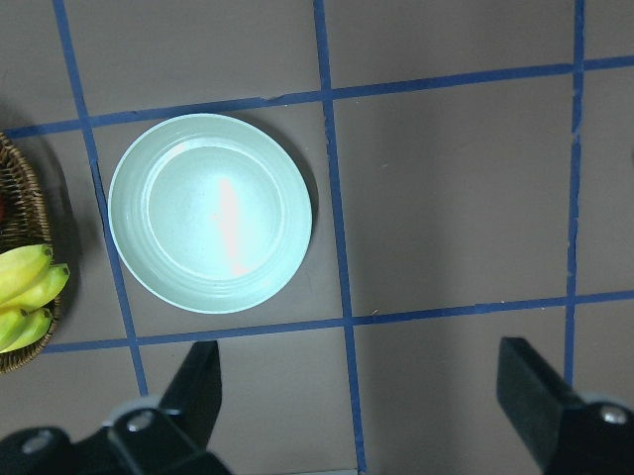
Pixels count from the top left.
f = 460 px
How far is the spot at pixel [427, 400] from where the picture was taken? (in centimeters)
52.6 centimeters

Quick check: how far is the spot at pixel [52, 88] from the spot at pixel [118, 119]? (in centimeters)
6.8 centimeters

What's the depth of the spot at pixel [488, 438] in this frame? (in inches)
21.2 inches

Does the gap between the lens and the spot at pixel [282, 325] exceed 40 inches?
no

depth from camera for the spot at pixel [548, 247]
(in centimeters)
48.0 centimeters

